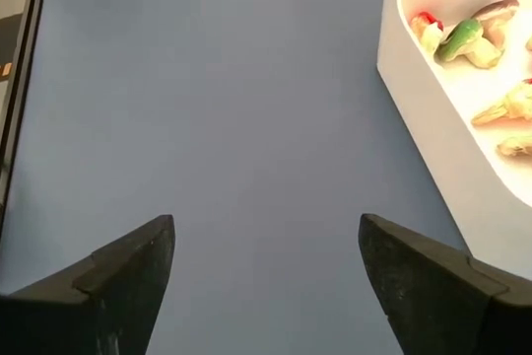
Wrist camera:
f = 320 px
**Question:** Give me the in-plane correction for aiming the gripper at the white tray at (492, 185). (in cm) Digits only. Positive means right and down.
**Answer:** [9.5, -0.6]

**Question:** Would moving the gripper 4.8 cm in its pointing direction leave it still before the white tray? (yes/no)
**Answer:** No.

